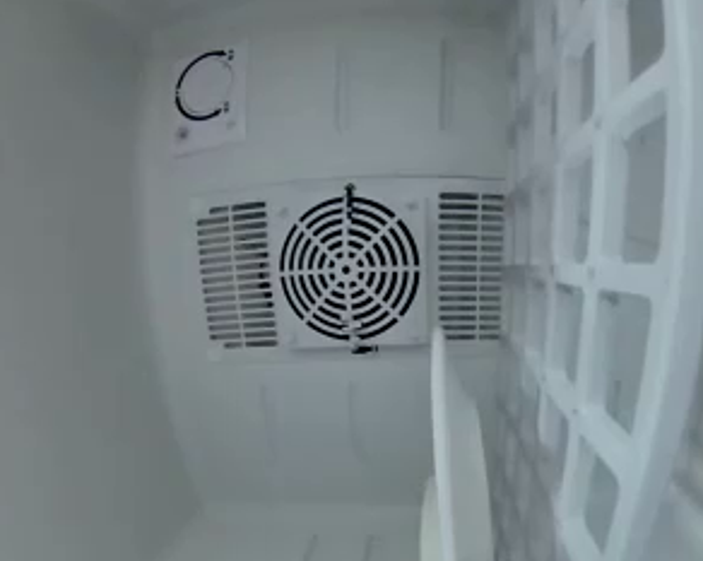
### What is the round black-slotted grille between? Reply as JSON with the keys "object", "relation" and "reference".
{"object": "round grille", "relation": "between", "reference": "two rectangular slotted vents"}

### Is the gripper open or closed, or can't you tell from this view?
Can't tell from this view

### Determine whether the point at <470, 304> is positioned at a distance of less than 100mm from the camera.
no

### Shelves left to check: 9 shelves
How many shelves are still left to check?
9 shelves

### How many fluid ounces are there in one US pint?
16 fluid ounces

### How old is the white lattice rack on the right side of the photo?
The photo can't show how old the rack is, so I can't tell.

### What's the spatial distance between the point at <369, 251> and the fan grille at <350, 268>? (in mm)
14

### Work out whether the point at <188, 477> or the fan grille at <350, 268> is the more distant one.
point at <188, 477>

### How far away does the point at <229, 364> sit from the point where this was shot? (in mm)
238

